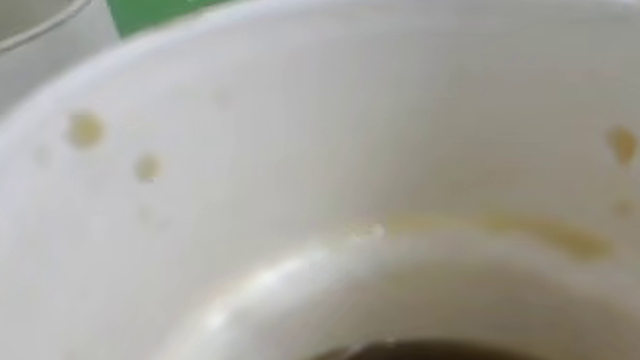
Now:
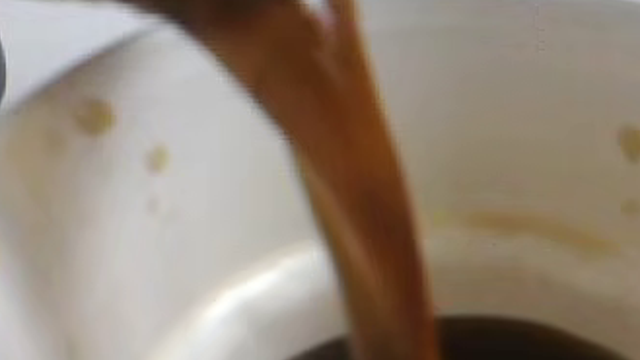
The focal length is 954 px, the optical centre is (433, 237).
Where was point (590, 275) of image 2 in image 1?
moved
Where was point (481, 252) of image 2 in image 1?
moved
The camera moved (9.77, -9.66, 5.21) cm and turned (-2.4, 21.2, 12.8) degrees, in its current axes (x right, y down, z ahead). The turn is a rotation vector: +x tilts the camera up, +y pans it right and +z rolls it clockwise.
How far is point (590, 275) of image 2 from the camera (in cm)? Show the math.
In image 1: it moved, so can't triangulate
Estimated depth ≈ 11.1 cm
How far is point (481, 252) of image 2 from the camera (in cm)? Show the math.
In image 1: it moved, so can't triangulate
Estimated depth ≈ 11.4 cm
